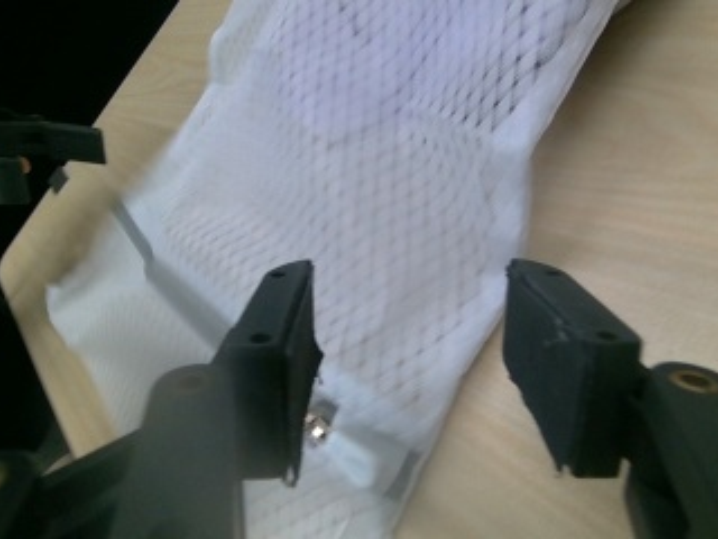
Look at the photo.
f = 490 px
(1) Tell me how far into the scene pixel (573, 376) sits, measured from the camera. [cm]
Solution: About 7.2 centimeters
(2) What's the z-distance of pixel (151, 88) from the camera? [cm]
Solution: About 47.0 centimeters
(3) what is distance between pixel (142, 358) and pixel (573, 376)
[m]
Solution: About 0.261 meters
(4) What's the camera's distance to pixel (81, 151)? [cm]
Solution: About 35.2 centimeters
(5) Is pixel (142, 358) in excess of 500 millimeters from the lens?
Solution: Nope
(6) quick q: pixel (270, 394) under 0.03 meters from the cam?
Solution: Nope
